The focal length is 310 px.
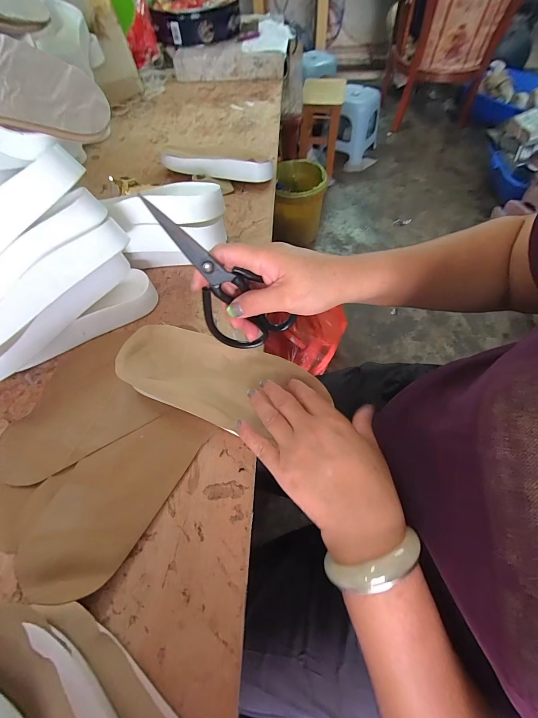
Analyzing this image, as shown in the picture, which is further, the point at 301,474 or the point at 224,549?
the point at 224,549

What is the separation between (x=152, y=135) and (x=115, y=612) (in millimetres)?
894

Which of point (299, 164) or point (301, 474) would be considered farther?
point (299, 164)

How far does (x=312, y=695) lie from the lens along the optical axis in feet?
1.132

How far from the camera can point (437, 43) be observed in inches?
67.10

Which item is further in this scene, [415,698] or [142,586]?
[142,586]

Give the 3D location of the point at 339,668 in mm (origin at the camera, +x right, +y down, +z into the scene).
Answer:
(78, 339, 342)

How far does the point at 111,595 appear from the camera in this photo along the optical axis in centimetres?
26.5

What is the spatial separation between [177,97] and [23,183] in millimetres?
746

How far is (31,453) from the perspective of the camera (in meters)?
0.324

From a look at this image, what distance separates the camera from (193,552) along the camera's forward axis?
281mm

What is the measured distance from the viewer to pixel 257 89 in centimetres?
84.3

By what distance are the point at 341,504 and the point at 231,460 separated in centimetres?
13.3

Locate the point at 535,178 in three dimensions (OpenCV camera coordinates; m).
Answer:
(1.234, -0.834, 1.441)

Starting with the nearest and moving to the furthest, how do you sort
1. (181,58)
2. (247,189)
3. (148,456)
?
(148,456), (247,189), (181,58)

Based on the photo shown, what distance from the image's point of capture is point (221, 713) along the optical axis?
8.83 inches

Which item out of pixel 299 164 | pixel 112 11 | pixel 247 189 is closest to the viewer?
pixel 247 189

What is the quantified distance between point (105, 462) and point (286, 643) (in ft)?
0.977

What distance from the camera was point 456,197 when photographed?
5.725 feet

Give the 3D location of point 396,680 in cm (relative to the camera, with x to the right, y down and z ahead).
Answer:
(8.1, 20.5, 19.8)

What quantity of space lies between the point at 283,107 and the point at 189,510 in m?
1.686

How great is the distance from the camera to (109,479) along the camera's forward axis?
0.307 meters

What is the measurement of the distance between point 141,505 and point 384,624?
0.732ft
